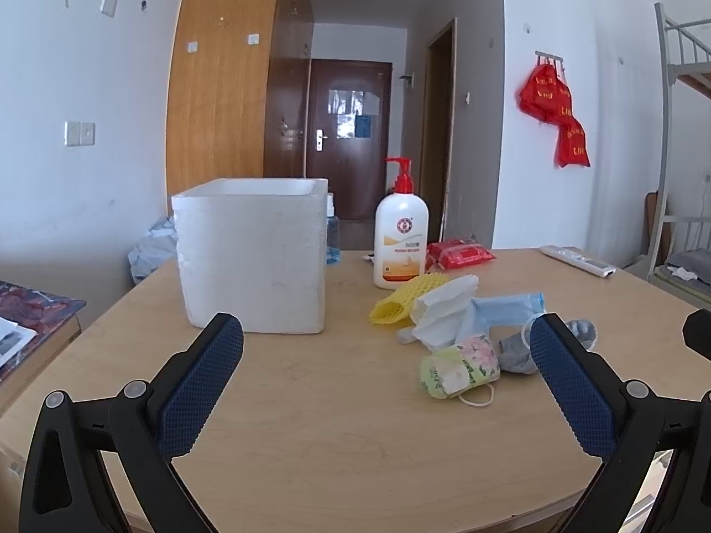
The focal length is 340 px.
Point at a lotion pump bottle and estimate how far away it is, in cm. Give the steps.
Position in the image: (401, 238)
Edges: (375, 222), (428, 225)
Apparent size = sqrt((428 - 375)^2 + (225 - 222)^2) = 53 px
Physical size ≈ 7.8 cm
Depth = focal length * physical size / apparent size = 340 * 7.8 / 53 = 50.0 cm
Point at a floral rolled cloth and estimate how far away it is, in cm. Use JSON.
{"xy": [461, 365], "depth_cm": 28.2}
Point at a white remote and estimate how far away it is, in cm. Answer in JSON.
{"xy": [578, 260], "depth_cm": 61.6}
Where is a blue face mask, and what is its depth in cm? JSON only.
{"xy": [506, 310], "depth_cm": 36.4}
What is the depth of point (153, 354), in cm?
28.1
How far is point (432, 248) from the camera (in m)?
0.64
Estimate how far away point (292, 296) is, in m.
0.35
